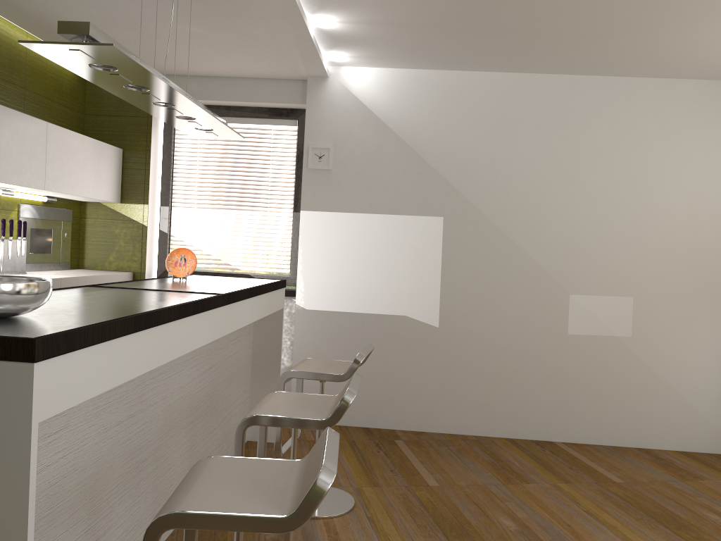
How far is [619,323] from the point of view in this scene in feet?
15.3

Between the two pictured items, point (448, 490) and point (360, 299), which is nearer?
point (448, 490)

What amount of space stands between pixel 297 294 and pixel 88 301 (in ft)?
8.68

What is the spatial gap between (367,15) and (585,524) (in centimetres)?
308

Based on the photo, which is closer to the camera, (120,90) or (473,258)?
(120,90)

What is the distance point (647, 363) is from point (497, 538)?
2272mm

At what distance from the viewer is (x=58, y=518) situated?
1909 mm

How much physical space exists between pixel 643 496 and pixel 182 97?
133 inches

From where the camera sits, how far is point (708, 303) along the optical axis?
4621mm

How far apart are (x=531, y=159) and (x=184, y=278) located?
2676mm

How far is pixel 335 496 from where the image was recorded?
3.43m

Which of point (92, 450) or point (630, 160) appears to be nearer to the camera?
point (92, 450)

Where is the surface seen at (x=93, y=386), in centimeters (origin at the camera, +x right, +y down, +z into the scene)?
(-71, 31, 166)

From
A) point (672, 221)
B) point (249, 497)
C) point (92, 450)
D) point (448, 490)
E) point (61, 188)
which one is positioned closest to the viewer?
point (249, 497)

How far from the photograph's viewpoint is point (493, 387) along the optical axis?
15.6 feet

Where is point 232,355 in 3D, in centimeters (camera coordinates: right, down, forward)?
(-78, 52, 382)

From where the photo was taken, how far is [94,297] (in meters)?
2.39

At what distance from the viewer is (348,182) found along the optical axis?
4.78 m

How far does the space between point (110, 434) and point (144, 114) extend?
341 centimetres

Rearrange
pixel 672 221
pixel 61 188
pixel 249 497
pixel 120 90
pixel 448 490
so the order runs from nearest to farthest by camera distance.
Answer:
pixel 249 497 → pixel 120 90 → pixel 448 490 → pixel 61 188 → pixel 672 221

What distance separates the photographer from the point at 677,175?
15.1ft

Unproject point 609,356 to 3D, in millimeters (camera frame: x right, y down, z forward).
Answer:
(1867, 642, 4683)

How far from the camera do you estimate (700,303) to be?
462cm
